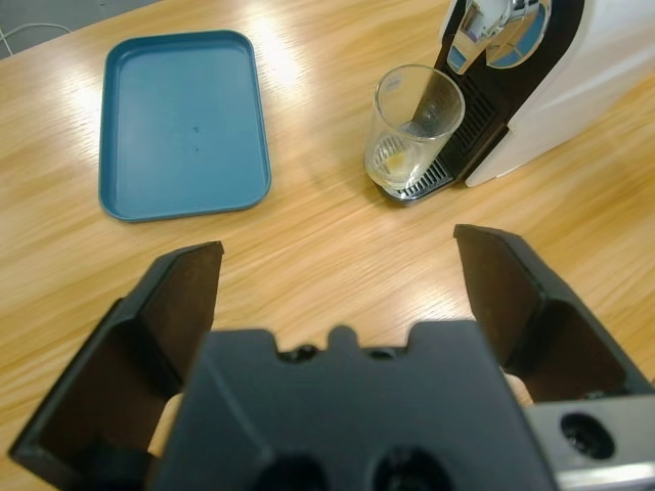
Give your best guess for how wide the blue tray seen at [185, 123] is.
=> 6.7 inches
